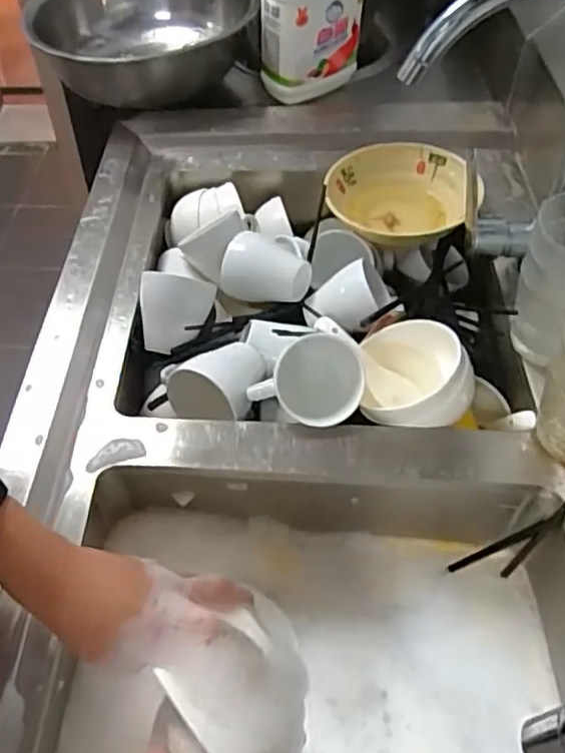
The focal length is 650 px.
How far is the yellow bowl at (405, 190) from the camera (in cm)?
81.1
